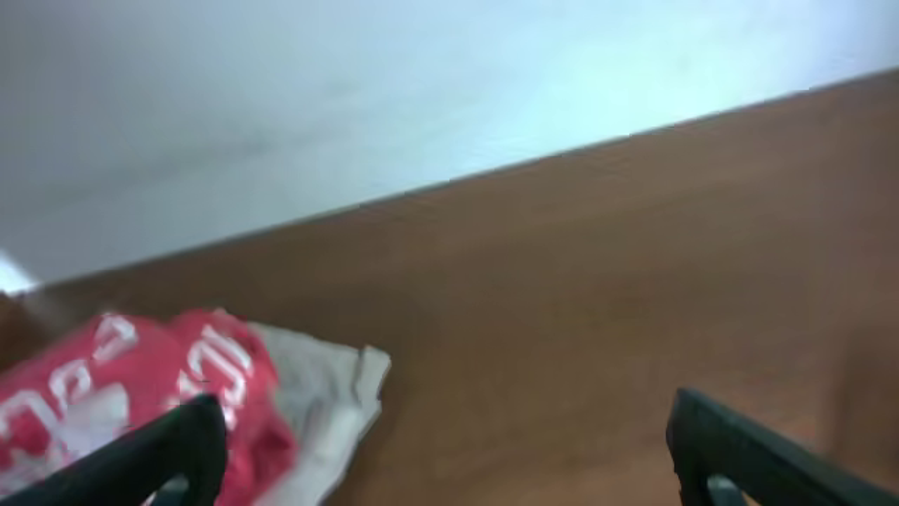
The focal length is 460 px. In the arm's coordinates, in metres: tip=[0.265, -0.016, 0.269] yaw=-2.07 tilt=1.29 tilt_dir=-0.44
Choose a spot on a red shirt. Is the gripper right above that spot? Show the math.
Red shirt: at (127, 401)
Going straight down, the gripper lands: below the picture
Gap right in the picture ≈ -0.209 m
Gap up in the picture ≈ 0.084 m
Picture right, in the arm's axes = (cos(yaw), sin(yaw)) = (cos(-2.07), sin(-2.07)) = (-0.479, -0.878)
Picture up, in the arm's axes = (-sin(yaw), cos(yaw)) = (0.878, -0.479)
Move = gap right × picture right + gap up × picture up = -0.209 × (-0.479, -0.878) + 0.084 × (0.878, -0.479) = (0.174, 0.143) m
Target = tip + move = (0.265, -0.016) + (0.174, 0.143) = (0.439, 0.127) m
Distance to move = √(0.174² + 0.143²) = 0.225 m
Lined up (within 0.02 m)? 0.225 ≥ 0.02, so no
